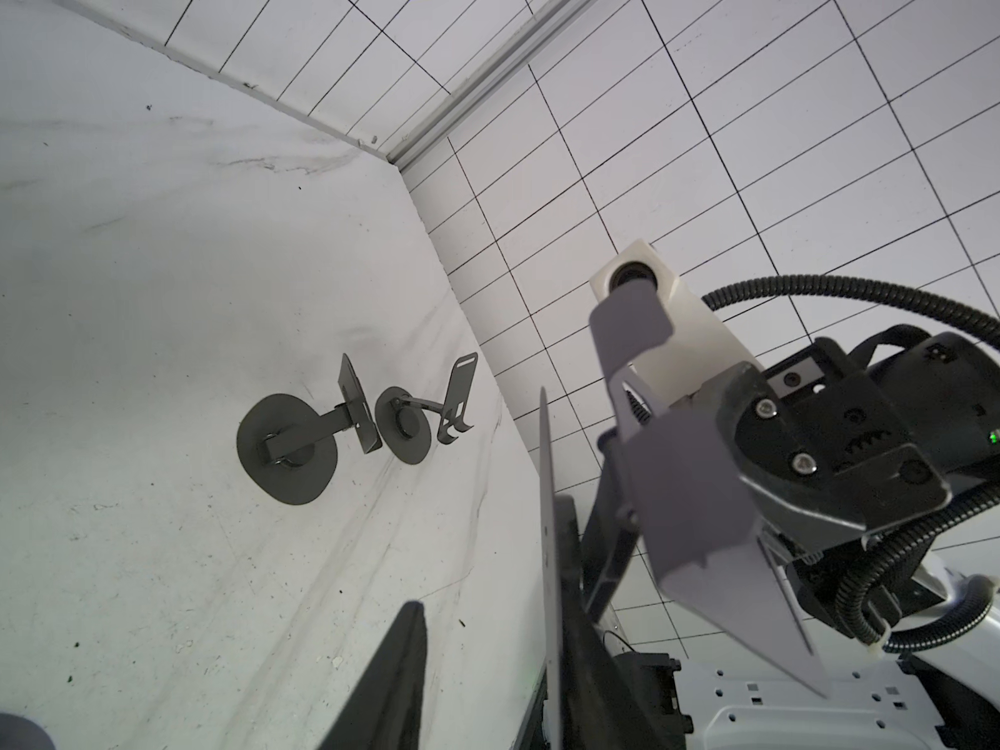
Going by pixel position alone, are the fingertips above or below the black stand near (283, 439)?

The fingertips appear below the black stand near (283, 439) in the photo.

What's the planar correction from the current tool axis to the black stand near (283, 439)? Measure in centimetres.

The gripper should go 14.1 centimetres left and 9.3 centimetres down.

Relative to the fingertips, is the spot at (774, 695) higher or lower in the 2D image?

In the 2D image, the spot at (774, 695) appears lower than the fingertips.

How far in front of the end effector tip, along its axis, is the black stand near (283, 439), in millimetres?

199 millimetres in the pointing direction.

